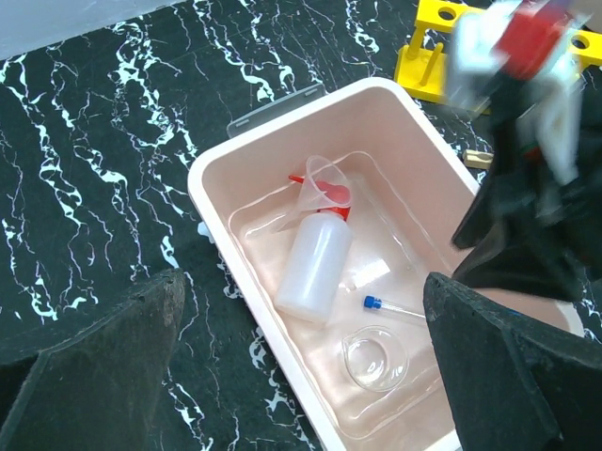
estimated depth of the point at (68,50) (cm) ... 55.8
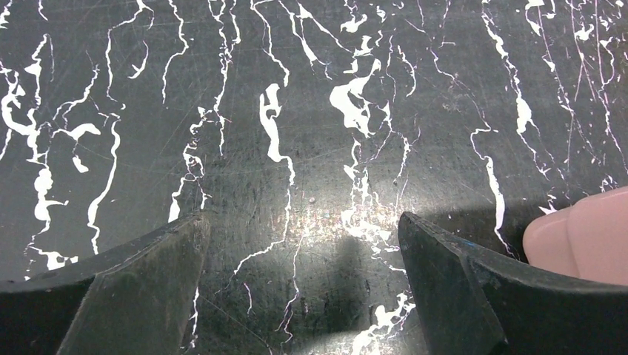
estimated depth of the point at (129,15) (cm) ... 20.5
